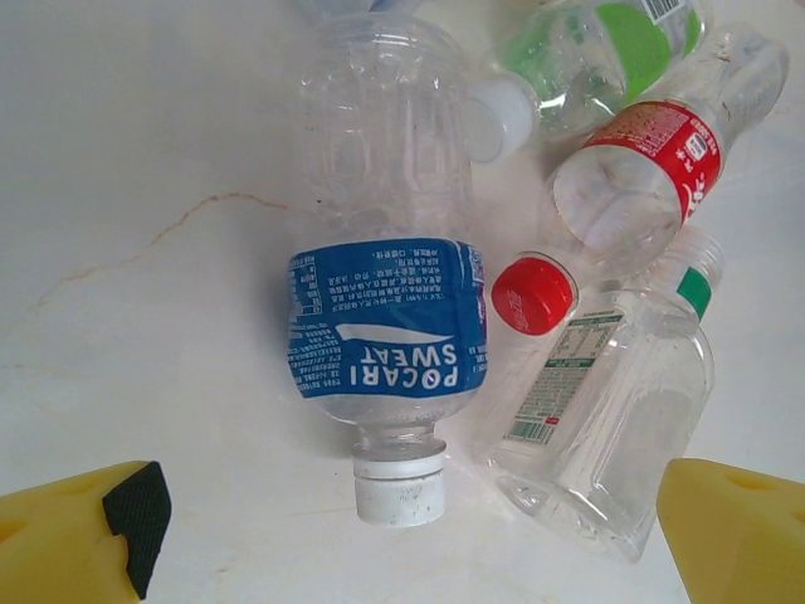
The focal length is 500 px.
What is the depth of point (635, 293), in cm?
22.2
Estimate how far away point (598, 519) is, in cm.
17.8
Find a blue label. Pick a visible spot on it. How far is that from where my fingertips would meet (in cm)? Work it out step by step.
Where the fingertips would meet: at (411, 485), depth: about 9.4 cm
Blue label: at (390, 313), depth: about 14.2 cm
Ahead = object depth - fingertip depth = 14.2 - 9.4 = 4.8 cm
Right of the fingertips: about -0.5 cm
Down from the fingertips: about -3.1 cm
Total distance = sqrt(ahead^2 + right^2 + down^2) = sqrt(4.8^2 + (-0.5)^2 + (-3.1)^2) = 5.7 cm
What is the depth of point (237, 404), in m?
0.173
